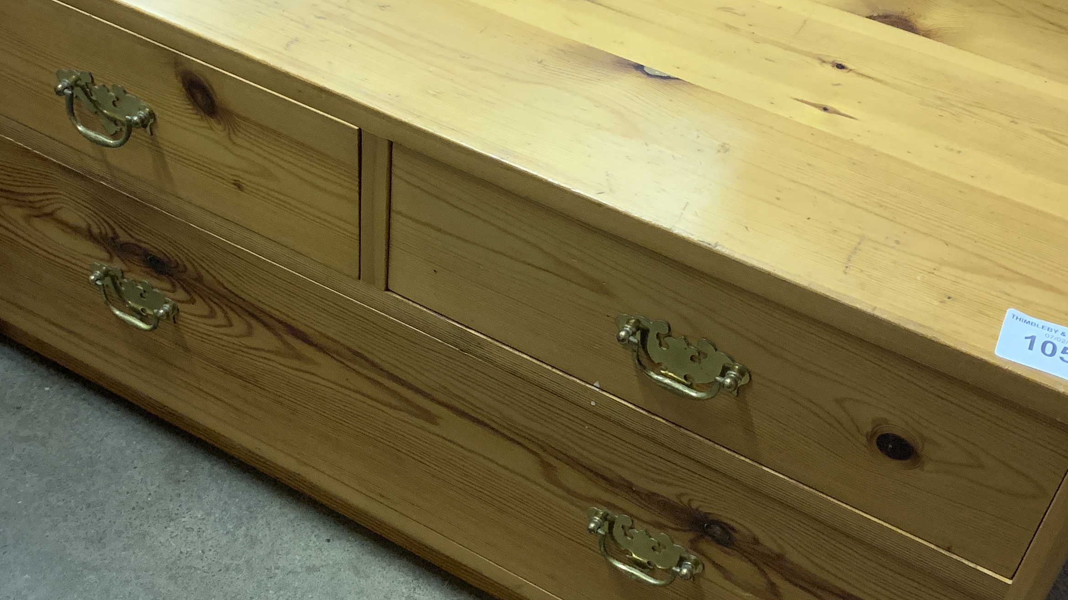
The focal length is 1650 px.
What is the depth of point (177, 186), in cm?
112.6
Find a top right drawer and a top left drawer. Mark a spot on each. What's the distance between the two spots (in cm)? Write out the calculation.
Top right drawer: pixel (676, 369), depth ~ 98.4 cm
Top left drawer: pixel (146, 153), depth ~ 112.3 cm
Gap in the image plane ~ 37.1 cm
Depth gap = 112.3 - 98.4 = 13.9 cm
Total distance = sqrt(gap in the image plane**2 + depth gap**2) = sqrt(37.1**2 + 13.9**2) = 39.6 cm
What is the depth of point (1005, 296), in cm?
90.3
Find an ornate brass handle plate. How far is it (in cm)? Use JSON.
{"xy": [680, 359], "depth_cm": 97.9}
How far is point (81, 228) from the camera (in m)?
1.22
